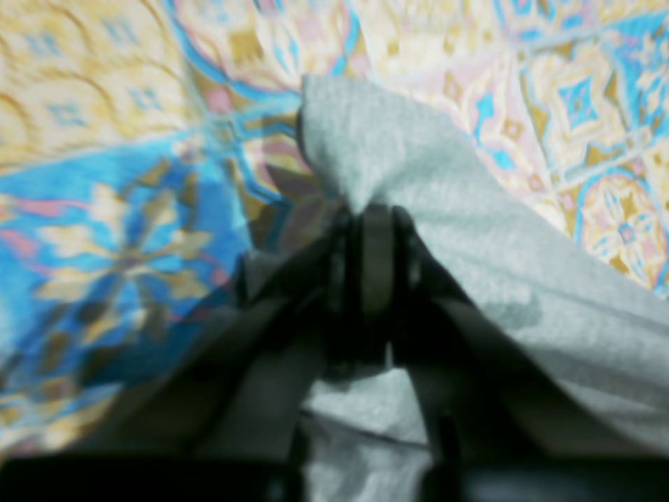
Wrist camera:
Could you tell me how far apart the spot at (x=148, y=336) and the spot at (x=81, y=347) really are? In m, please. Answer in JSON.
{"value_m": 0.022}
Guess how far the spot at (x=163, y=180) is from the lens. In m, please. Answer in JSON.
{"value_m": 0.162}
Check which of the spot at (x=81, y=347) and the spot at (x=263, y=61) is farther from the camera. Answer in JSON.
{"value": "spot at (x=263, y=61)"}
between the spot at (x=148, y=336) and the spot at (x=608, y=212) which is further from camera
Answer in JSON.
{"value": "spot at (x=608, y=212)"}
